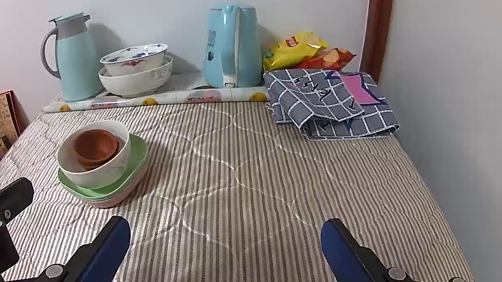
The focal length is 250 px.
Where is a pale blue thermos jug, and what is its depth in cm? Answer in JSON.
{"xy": [233, 57], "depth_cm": 49.2}
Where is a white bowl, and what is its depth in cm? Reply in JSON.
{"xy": [144, 82], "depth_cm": 54.1}
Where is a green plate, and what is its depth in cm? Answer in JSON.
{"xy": [139, 147], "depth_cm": 38.2}
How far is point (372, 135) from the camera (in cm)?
45.9
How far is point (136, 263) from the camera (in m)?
0.272
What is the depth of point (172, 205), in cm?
34.2
